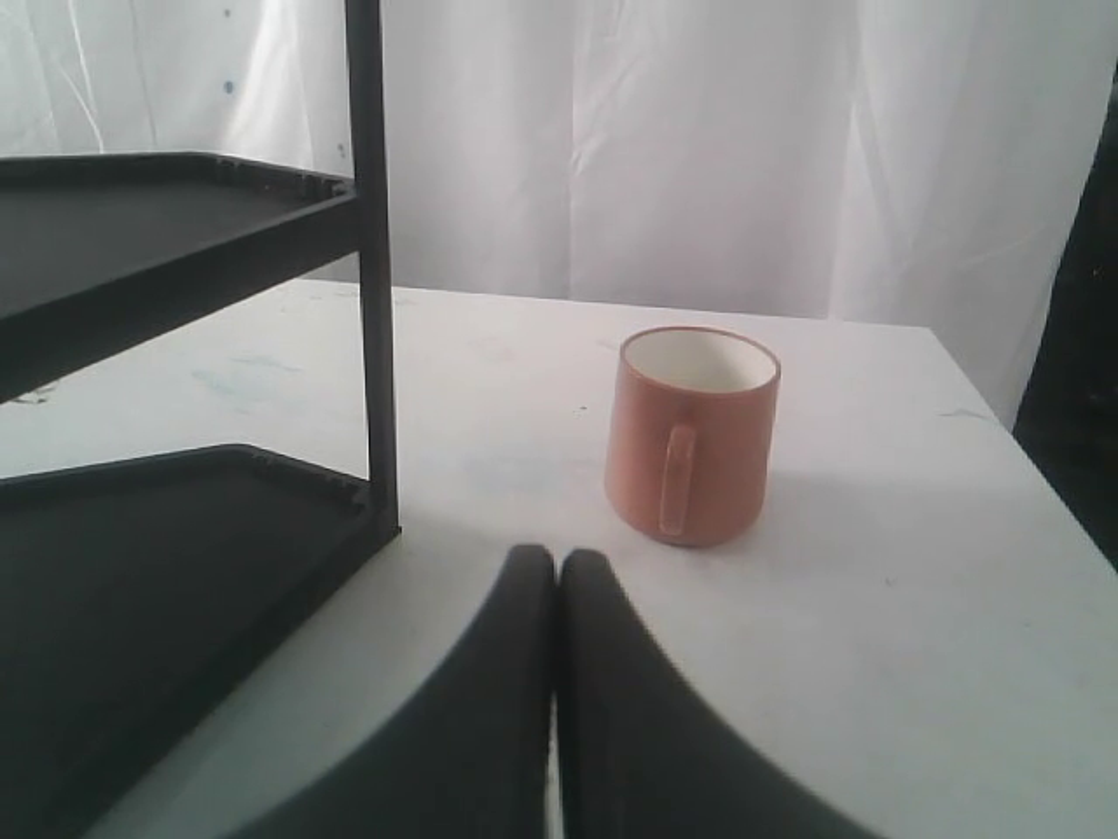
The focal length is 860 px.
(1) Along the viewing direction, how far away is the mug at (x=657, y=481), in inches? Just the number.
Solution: 16.7
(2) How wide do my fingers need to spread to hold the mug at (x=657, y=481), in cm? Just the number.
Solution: 8.0
